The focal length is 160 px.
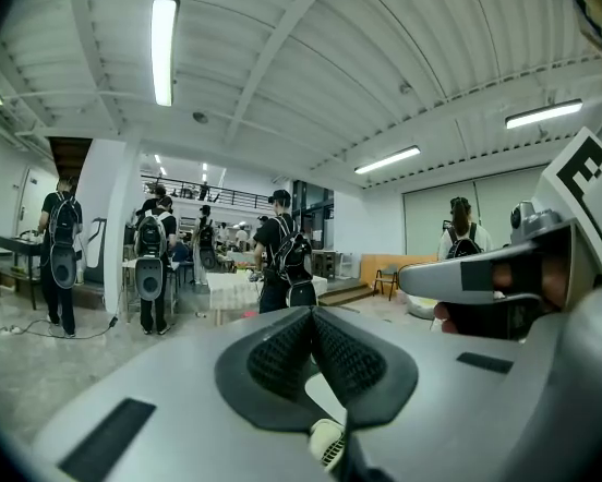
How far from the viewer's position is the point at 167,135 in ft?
6.459

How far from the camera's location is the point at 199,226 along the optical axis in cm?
310.0

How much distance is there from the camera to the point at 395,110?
1619 millimetres

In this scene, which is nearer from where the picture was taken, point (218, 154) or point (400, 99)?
point (400, 99)

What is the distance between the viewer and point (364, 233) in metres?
4.823

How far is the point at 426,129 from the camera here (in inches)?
71.19

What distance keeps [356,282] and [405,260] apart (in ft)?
4.831

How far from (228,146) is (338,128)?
6.284ft

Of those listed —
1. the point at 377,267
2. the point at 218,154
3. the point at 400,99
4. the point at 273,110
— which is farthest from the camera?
the point at 377,267

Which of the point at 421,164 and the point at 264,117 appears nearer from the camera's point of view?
the point at 264,117

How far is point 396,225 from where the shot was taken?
4.101m

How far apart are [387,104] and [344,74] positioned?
72.3 centimetres

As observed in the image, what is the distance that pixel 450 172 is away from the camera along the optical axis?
285.9cm

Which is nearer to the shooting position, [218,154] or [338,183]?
[218,154]

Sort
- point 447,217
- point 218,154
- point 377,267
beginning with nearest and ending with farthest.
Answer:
1. point 218,154
2. point 447,217
3. point 377,267

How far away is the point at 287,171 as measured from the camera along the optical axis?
3316 mm

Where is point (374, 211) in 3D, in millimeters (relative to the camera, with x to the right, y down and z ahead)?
(2195, -879, 4590)

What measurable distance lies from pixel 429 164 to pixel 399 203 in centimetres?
135.0

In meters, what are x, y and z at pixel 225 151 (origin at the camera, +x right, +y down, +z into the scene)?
(-1.354, -1.561, 2.530)

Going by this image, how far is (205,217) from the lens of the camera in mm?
3154

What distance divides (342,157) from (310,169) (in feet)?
2.917

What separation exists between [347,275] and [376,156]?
3514mm

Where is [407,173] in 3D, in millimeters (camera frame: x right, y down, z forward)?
(2673, -1661, 3480)
